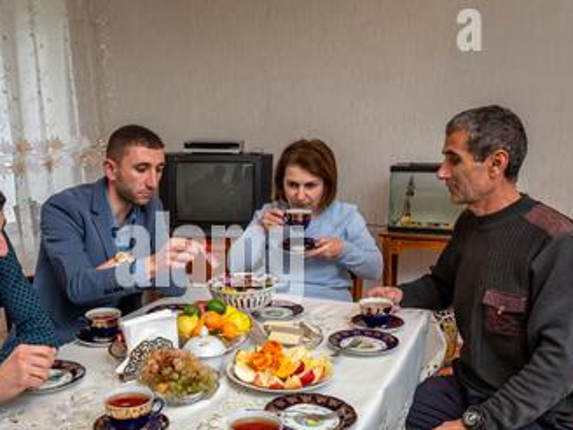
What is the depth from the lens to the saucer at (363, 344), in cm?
158.7
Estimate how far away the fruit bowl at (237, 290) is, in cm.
178.0
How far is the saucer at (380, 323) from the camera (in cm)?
173.9
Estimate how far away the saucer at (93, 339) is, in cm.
164.2
